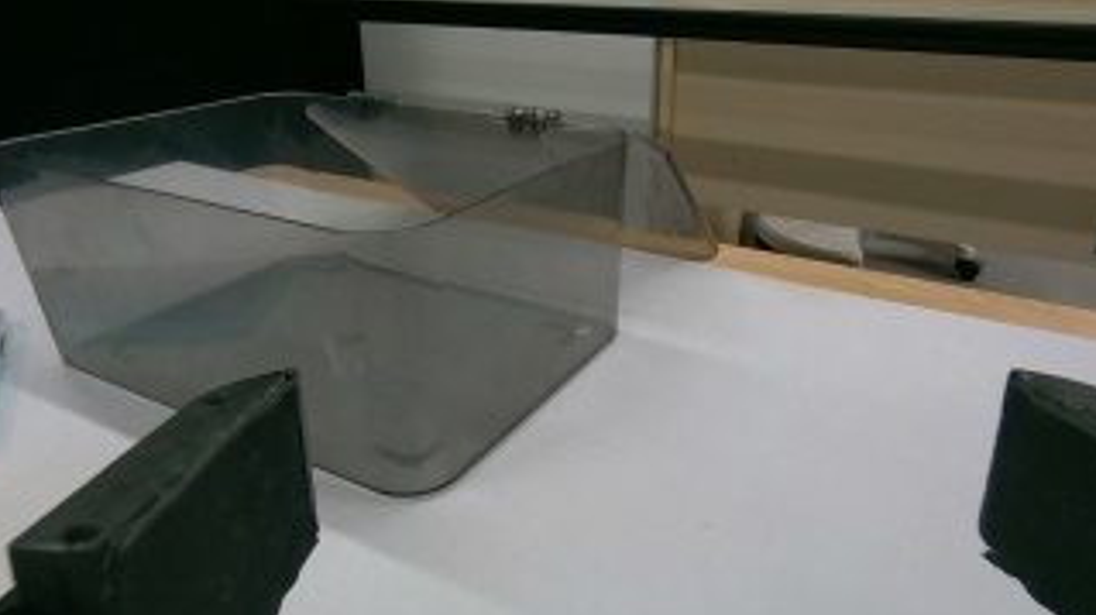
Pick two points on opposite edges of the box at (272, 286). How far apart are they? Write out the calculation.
True size ≈ 25.1 cm
Opposite edges: (30, 266), (616, 315)
Size in the image = √((616 − 30)² + (315 − 266)²) = 588 px
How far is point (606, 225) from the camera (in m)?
0.33
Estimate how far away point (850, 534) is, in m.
0.24
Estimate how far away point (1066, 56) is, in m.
0.90
